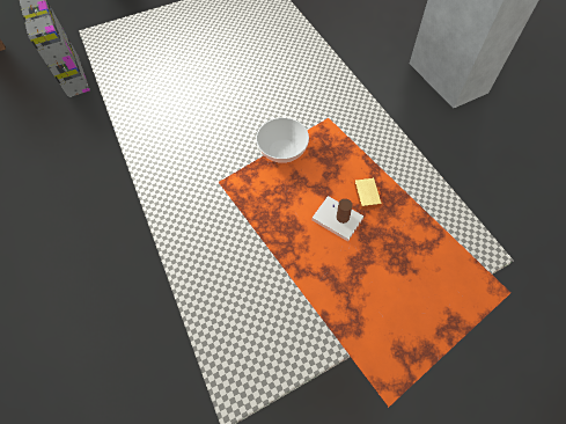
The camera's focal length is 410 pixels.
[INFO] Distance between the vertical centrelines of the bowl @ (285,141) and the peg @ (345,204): 243 mm
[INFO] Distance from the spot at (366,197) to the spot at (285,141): 262 mm
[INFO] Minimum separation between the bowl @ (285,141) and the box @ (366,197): 141 mm
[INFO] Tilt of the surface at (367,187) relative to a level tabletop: 0°
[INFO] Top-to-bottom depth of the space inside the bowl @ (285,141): 52 mm
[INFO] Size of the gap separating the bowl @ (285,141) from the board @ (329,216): 120 mm
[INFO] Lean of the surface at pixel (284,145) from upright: 88°
